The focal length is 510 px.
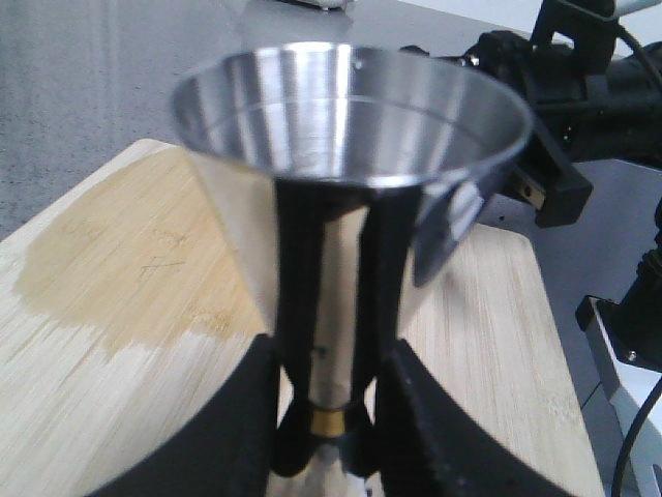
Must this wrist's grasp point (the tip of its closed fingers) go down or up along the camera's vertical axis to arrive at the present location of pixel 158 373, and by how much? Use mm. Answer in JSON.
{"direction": "down", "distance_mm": 24}

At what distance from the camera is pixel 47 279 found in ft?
0.761

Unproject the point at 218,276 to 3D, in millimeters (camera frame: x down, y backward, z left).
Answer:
(25, -255, 56)

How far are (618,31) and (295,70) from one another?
19.2 cm

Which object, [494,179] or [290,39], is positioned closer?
[494,179]

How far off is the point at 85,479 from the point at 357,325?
13.1 centimetres

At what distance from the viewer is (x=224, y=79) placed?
0.344 ft

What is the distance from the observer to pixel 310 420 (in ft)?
0.330

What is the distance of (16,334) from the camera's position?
204 millimetres

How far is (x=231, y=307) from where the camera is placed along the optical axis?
0.785 feet

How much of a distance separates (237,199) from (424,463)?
1.83 inches

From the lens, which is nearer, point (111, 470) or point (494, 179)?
point (494, 179)

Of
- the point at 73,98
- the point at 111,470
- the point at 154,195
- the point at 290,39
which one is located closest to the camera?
the point at 111,470

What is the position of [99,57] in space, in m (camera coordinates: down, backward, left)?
(-0.174, -0.527, 0.238)

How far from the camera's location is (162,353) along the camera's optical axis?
21.0 cm

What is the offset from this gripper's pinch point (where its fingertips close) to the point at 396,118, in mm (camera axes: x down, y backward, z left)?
(-59, -5, -16)

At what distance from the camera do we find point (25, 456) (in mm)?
166

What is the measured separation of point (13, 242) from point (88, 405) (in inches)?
4.21

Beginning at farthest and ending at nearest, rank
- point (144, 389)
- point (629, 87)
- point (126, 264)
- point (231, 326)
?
point (629, 87) > point (126, 264) > point (231, 326) > point (144, 389)

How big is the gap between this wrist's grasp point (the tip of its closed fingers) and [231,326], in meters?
0.122

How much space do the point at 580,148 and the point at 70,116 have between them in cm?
36.7

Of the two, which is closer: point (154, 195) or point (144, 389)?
point (144, 389)

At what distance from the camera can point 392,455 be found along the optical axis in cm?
9.6

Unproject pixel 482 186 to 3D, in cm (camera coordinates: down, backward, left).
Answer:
(-0.6, -7.7, -2.3)

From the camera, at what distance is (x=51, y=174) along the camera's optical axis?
334 millimetres

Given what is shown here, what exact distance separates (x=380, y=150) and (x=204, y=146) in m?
0.054

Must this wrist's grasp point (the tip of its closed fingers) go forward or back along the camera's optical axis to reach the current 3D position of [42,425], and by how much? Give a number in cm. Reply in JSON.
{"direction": "forward", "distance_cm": 5.9}
